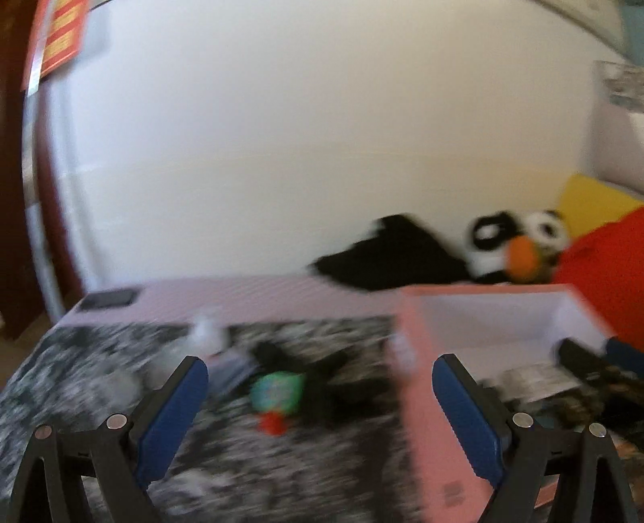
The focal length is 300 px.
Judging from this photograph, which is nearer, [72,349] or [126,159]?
[72,349]

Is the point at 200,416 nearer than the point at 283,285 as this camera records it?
Yes

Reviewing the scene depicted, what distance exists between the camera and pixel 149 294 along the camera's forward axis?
60.4 cm

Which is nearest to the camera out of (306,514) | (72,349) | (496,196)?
(306,514)

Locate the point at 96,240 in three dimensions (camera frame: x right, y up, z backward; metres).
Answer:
(-0.672, 0.090, -0.709)

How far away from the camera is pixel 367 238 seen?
2.376ft

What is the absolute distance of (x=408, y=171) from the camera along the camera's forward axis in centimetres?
65.7

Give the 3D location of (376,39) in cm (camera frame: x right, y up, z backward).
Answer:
(12.0, 51.3, -51.4)

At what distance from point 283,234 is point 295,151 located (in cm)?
20.1

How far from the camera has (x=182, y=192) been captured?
2.180 ft

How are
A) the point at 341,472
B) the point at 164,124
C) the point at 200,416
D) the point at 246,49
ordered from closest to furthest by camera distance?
the point at 341,472 < the point at 200,416 < the point at 246,49 < the point at 164,124

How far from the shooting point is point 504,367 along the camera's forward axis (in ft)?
1.34

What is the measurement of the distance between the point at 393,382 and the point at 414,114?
0.56 meters

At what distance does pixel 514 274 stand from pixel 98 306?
93.0cm

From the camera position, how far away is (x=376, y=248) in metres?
0.69

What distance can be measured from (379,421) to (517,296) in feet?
0.94

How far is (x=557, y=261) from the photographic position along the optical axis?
52.1 centimetres

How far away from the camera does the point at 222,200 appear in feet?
2.22

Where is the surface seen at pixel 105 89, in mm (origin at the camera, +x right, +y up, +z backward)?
(-563, 473, -519)

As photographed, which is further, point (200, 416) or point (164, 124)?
point (164, 124)

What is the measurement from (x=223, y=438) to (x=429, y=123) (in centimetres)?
72.2

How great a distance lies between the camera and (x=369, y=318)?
1.746 ft

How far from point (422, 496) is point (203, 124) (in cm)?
77.8
